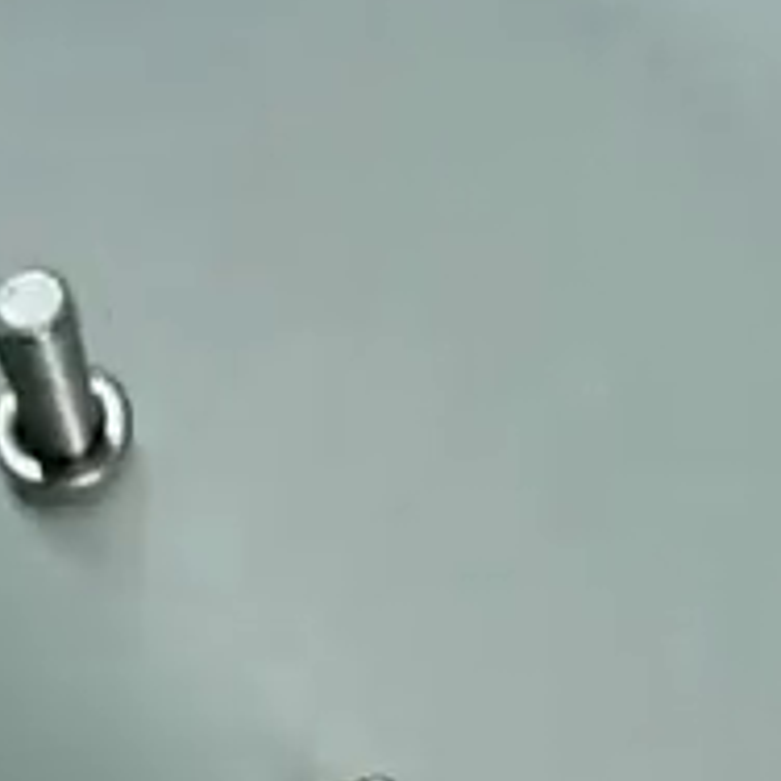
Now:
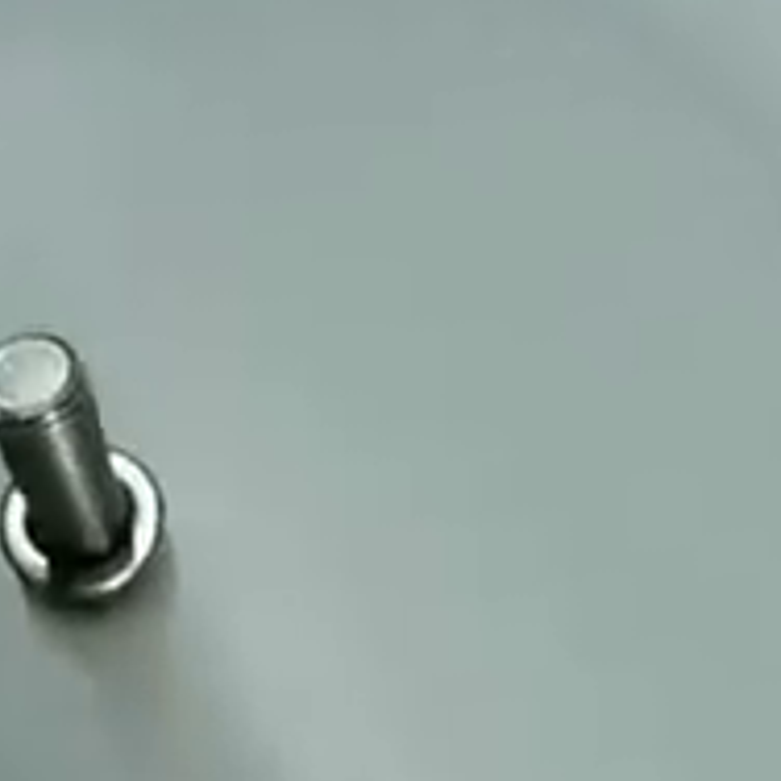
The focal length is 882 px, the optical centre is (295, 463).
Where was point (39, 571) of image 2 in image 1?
[28, 470]
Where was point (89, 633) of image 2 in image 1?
[68, 522]
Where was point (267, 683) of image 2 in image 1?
[228, 553]
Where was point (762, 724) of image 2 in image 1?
[652, 569]
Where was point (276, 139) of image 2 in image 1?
[197, 91]
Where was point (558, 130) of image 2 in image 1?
[450, 71]
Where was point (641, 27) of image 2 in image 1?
out of view
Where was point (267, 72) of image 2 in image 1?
[186, 30]
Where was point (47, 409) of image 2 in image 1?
[42, 330]
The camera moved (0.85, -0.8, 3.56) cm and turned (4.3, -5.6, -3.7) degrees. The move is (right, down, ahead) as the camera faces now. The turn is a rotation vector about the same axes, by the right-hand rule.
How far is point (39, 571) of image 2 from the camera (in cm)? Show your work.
Match in image 1: (28, 470)
Lens distortion: too large to triangulate
Depth: about 17.5 cm
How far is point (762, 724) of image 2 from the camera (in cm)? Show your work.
Match in image 1: (652, 569)
Lens distortion: too large to triangulate
Depth: about 17.5 cm
